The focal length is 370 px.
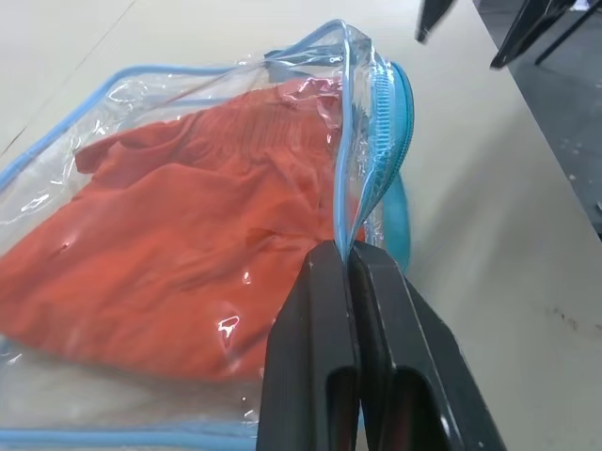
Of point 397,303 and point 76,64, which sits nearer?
point 397,303

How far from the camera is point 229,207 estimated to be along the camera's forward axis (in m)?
0.19

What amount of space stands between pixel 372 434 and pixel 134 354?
11.9 cm

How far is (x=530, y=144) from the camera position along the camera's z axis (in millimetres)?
257

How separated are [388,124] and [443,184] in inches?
5.69

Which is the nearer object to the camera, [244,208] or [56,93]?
[244,208]

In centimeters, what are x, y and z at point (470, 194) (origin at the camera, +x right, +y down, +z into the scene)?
(10.5, -2.0, 22.9)

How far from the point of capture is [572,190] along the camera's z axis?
0.753 feet

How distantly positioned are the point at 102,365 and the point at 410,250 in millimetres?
160

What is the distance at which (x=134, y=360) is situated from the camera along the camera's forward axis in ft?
0.49

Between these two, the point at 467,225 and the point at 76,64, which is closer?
the point at 467,225

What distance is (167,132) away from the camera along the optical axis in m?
0.22

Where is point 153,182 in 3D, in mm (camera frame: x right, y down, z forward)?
(-79, -24, 198)

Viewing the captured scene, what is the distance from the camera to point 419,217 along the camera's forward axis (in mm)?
219

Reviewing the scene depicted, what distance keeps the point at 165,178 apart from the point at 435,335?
0.17 metres

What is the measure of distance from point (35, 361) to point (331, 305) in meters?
0.17

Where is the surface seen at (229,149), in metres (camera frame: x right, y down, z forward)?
(-0.040, -0.043, 0.207)

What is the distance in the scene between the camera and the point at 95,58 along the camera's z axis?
0.38 metres

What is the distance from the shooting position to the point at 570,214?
21.7 cm

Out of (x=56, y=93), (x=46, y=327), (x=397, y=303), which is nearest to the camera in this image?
(x=397, y=303)

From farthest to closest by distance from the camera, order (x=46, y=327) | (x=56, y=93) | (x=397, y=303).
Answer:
(x=56, y=93) > (x=46, y=327) > (x=397, y=303)

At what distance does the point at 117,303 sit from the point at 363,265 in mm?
130

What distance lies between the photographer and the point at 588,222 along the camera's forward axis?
0.21 m
